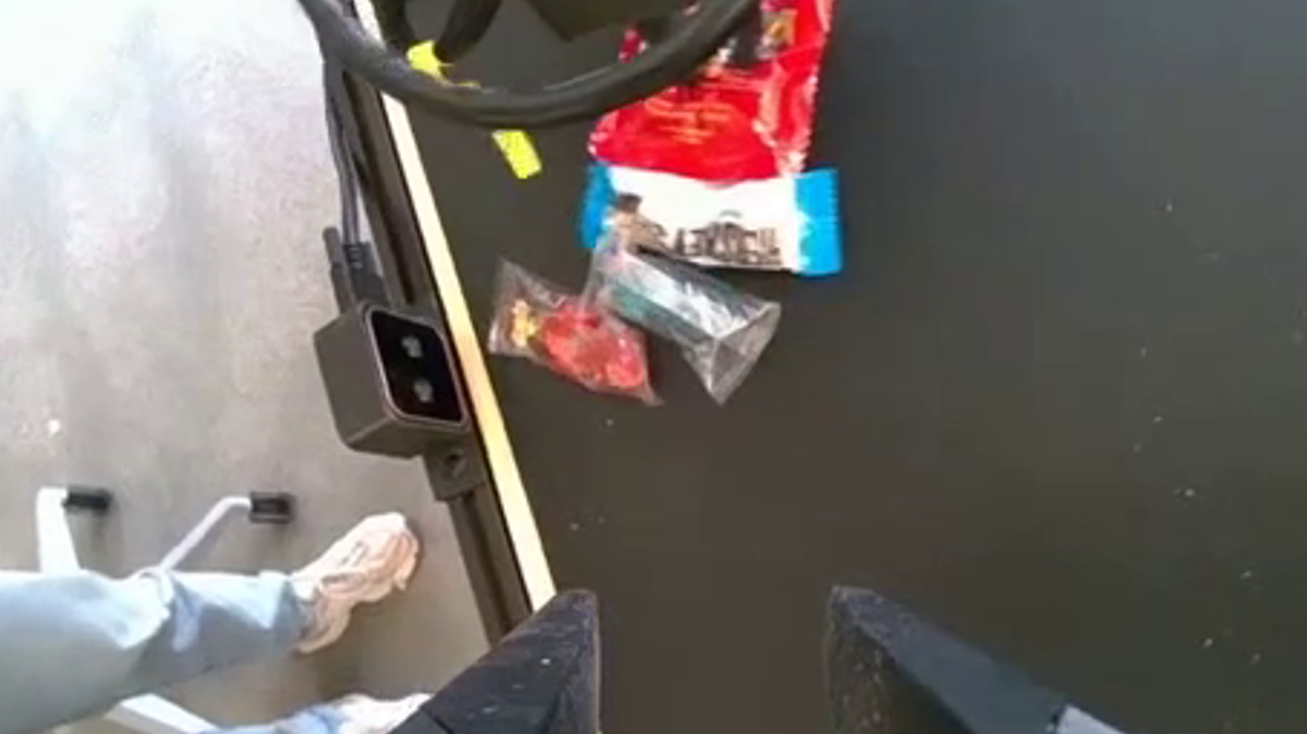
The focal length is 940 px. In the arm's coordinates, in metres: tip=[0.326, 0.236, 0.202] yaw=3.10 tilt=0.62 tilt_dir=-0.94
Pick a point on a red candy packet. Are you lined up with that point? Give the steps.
Red candy packet: pixel (724, 125)
Going straight down, the gripper lands at: (940, 596)
Error right in the image ≈ -0.065 m
Error up in the image ≈ 0.162 m
Image right, in the arm's axes = (cos(yaw), sin(yaw)) = (cos(3.10), sin(3.10)) = (-0.999, 0.042)
Image up, in the arm's axes = (-sin(yaw), cos(yaw)) = (-0.042, -0.999)
Move = error right * image right + error up * image up = -0.065 * (-0.999, 0.042) + 0.162 * (-0.042, -0.999) = (0.058, -0.165) m
New position = tip + move = (0.326, 0.236) + (0.058, -0.165) = (0.384, 0.071) m
Length of the move = sqrt(0.058^2 + (-0.165)^2) = 0.175 m
Lined up (within 0.02 m)? 0.175 >= 0.02, so no
